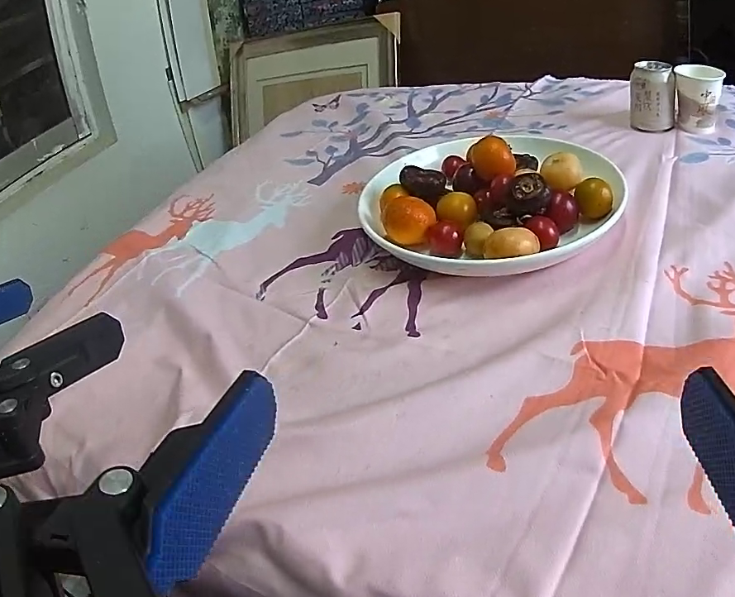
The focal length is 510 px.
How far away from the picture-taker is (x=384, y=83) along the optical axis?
1.465 m

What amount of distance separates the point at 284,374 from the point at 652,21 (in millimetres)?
1350

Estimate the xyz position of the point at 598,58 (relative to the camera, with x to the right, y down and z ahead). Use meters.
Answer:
(0.630, -0.673, 1.206)

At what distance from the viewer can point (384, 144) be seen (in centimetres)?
70.6

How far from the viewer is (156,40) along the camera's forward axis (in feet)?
4.736

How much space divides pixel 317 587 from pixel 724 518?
0.204 metres

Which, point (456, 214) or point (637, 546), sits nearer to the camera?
point (637, 546)

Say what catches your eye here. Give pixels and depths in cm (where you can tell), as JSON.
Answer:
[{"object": "paper cup", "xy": [699, 98], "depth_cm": 51.6}, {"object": "pink deer-print tablecloth", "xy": [478, 413], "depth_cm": 30.0}, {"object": "white plate", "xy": [602, 173]}, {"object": "drink can", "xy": [653, 96], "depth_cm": 55.3}]

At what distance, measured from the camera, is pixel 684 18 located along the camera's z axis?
1.033 metres

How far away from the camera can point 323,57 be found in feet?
4.973

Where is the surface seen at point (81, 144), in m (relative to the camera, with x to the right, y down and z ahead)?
(-0.931, -0.435, 1.378)

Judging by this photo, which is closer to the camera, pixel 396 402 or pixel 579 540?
pixel 579 540

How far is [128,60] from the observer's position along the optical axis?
1377 mm

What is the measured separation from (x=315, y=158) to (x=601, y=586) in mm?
648

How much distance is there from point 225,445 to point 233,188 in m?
0.615

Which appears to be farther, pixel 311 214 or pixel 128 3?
pixel 128 3

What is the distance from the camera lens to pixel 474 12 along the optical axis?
129.9 cm

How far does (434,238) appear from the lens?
429 millimetres
